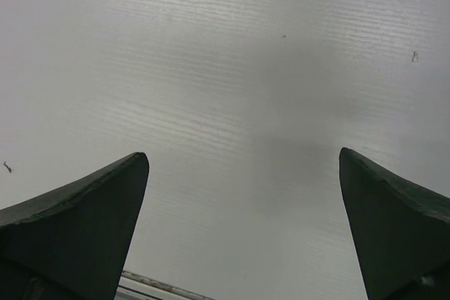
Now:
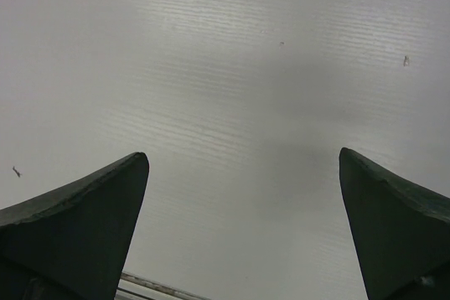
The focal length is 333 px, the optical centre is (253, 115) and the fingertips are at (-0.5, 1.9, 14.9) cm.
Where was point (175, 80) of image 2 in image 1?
[172, 75]
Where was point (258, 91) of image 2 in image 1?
[258, 87]
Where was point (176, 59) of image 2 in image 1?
[172, 53]
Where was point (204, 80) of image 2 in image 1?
[203, 75]
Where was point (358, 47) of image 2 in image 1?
[364, 41]
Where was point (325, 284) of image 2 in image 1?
[324, 283]
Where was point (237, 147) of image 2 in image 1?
[236, 144]
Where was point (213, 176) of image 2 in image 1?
[211, 173]
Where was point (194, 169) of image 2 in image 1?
[192, 166]
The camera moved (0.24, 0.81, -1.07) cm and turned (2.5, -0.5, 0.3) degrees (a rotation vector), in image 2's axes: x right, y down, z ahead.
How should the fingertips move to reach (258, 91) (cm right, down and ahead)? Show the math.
Same point in image 1: (258, 87)
Lens distortion: small, but the parallax is too slight for a reliable depth
Estimated depth ≈ 26.0 cm
Right of the camera = (x - centre x) * depth / focal length = (258 - 253) * 26.0 / 333 = 0.4 cm
Down from the camera = (y - centre y) * depth / focal length = (91 - 115) * 26.0 / 333 = -1.9 cm
Offset = (right, down, depth) - fingertips = (0.4, -1.9, 26.0) - (-0.5, 1.9, 14.9) = (0.9, -3.8, 11.1) cm
Would the fingertips close on that exact spot? no
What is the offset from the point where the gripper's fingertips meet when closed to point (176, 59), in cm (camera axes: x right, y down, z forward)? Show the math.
Same point in image 1: (172, 53)
Lens distortion: small
With the camera's turn undone = (172, 53) rotated by (-2.5, 0.5, -0.3) degrees = (175, 68)
Shift in y = 68 - 59 = 9 px, too small to triangulate
Estimated depth ≈ 27.0 cm
Right of the camera = (x - centre x) * depth / focal length = (176 - 253) * 27.0 / 333 = -6.2 cm
Down from the camera = (y - centre y) * depth / focal length = (59 - 115) * 27.0 / 333 = -4.5 cm
Offset = (right, down, depth) - fingertips = (-6.2, -4.5, 27.0) - (-0.5, 1.9, 14.9) = (-5.7, -6.4, 12.1) cm
Would the fingertips close on that exact spot? no
